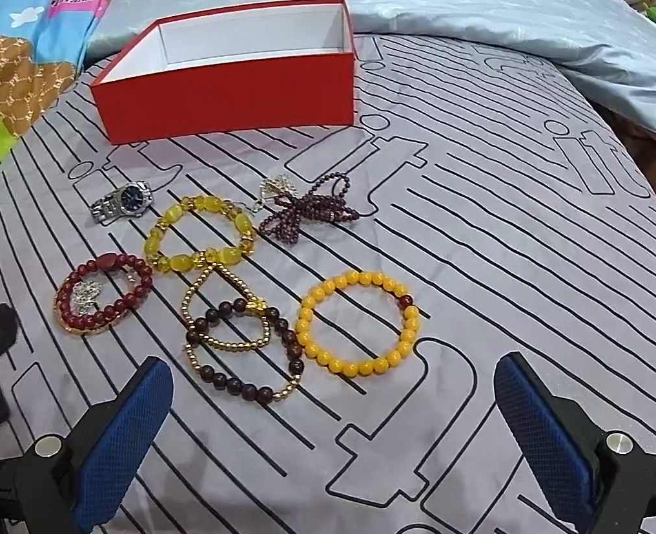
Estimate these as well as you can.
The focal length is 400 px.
Is the distance from the camera to the point at (414, 440) smaller than the distance from the camera to the empty red cardboard box at pixel (228, 99)? Return a boolean.
true

How far is the point at (394, 43) away from the empty red cardboard box at pixel (228, 99) in metres? Digits only.
0.254

how far away is the point at (535, 29) from the camera in this shot
Report lengths in metres. Digits only.
0.431

the depth at the point at (192, 342) in metres? Digits only.
0.206

How far do you reckon the point at (192, 342) is from the point at (414, 440) in metres? Digits only.
0.125

What distance is the point at (302, 127) from the camera at in metres? Digits only.
0.321

Is the point at (394, 43) farther from the camera than the point at (92, 357), or is it the other way around?
point at (394, 43)

Report the depth value at the point at (239, 520). Report lengths in metres. Digits only.
0.150

